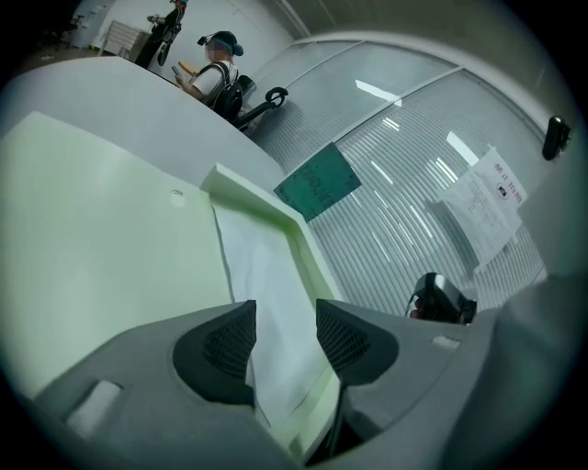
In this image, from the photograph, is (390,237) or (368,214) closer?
(390,237)

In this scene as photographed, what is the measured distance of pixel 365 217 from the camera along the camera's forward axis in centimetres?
55.2

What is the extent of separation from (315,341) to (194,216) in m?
0.280

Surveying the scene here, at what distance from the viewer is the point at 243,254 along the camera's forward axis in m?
0.200

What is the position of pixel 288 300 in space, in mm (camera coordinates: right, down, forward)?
(-7, 113, 220)

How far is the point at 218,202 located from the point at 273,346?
0.758ft

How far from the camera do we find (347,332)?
64mm

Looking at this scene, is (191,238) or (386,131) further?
(386,131)

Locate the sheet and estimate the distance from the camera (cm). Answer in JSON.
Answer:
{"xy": [267, 276], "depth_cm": 21.5}

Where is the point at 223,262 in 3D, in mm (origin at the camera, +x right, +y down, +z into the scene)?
(-91, 38, 168)

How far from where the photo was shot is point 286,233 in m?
0.318

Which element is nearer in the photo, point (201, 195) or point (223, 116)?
point (201, 195)

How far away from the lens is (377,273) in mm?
489

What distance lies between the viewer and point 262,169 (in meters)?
0.522

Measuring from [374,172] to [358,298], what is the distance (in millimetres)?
562

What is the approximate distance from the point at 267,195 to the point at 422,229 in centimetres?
57.2

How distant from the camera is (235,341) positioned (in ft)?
0.222

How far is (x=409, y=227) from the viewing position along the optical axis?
0.450 m
